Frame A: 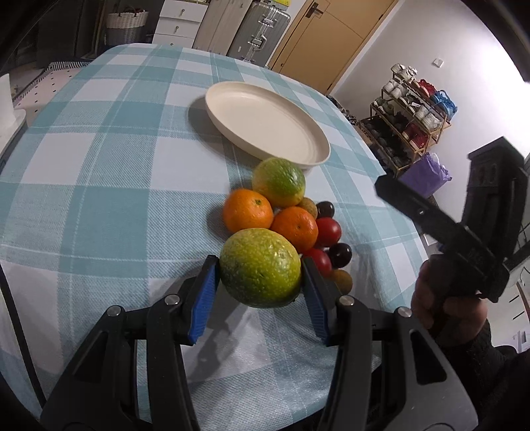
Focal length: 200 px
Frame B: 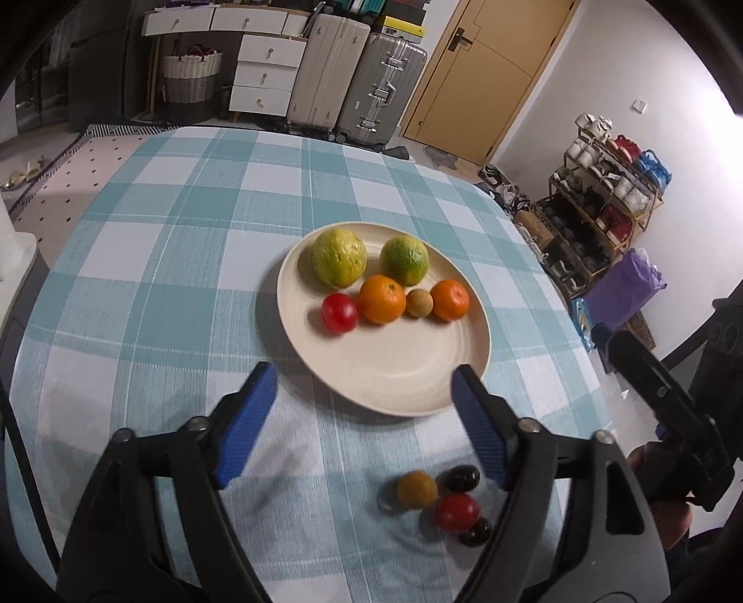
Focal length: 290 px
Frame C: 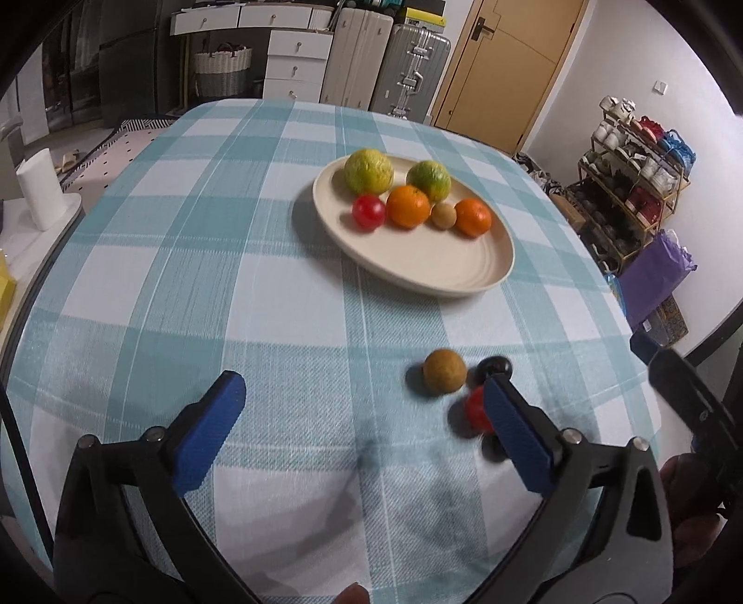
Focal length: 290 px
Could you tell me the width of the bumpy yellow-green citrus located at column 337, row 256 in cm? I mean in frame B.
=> 5.3 centimetres.
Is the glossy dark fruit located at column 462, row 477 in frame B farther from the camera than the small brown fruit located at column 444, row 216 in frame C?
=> No.
